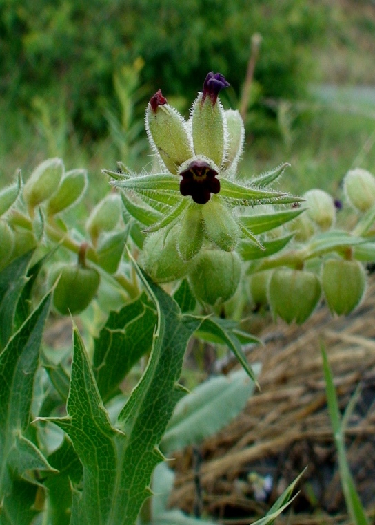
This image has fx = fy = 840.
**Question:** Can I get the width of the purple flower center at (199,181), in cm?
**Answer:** 1 centimeter

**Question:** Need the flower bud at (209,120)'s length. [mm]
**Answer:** 22 millimeters

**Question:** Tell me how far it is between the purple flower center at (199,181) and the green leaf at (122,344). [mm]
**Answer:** 75 millimeters

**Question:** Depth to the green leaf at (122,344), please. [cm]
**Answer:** 26 centimeters

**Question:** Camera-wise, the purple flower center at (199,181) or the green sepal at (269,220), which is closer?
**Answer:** the purple flower center

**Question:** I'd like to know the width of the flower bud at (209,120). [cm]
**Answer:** 1 centimeter

